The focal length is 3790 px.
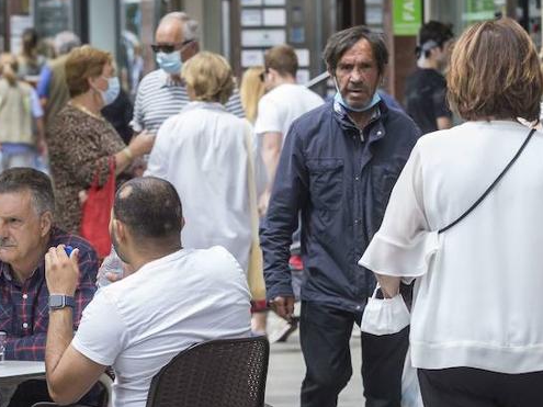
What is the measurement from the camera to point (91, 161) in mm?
19295

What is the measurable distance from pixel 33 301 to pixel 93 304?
1.62 metres

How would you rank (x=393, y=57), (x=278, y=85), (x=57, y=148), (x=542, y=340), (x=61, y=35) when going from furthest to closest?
1. (x=61, y=35)
2. (x=393, y=57)
3. (x=278, y=85)
4. (x=57, y=148)
5. (x=542, y=340)

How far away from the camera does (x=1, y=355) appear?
37.9ft

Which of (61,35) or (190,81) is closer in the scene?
(190,81)

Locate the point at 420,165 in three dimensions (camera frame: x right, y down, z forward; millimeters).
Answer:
(368, -95, 9379)

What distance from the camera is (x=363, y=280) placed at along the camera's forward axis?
14.0 meters

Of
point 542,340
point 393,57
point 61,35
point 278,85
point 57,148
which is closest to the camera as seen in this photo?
point 542,340

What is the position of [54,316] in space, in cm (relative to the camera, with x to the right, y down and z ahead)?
(-61, 32, 1070)

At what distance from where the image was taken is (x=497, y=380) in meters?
9.22

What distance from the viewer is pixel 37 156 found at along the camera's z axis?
41.0m

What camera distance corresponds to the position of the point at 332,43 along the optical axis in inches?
555

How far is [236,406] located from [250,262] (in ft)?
31.3

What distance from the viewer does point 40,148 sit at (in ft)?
137

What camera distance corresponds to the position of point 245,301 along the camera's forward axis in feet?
35.8

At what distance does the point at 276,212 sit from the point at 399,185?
4.76 meters

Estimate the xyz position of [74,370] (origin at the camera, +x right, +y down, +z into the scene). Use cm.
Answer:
(-55, 46, 1048)

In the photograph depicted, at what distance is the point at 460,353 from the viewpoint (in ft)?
30.2

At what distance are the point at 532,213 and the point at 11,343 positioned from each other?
3116 mm

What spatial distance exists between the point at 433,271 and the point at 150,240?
1.60 m

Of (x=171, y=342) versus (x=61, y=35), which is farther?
(x=61, y=35)

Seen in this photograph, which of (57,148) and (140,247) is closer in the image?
(140,247)

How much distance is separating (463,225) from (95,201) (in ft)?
33.7
